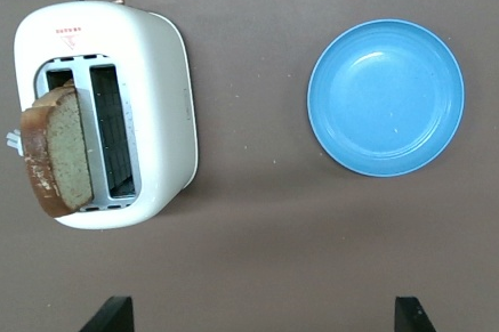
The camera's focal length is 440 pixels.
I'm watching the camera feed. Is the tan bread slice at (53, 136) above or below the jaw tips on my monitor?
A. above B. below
A. above
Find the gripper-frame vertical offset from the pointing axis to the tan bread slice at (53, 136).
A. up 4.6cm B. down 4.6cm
A. up 4.6cm
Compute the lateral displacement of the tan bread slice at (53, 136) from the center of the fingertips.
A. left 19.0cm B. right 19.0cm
A. left 19.0cm
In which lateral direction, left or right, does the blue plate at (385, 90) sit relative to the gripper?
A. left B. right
B. right
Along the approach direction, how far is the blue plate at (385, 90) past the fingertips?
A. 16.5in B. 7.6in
A. 16.5in
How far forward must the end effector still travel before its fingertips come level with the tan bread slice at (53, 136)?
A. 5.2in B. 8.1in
B. 8.1in
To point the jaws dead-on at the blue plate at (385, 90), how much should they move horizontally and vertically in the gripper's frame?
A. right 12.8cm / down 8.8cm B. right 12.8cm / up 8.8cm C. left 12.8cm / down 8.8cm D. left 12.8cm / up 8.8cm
B. right 12.8cm / up 8.8cm
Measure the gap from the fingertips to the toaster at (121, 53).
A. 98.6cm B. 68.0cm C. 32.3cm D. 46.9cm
C. 32.3cm
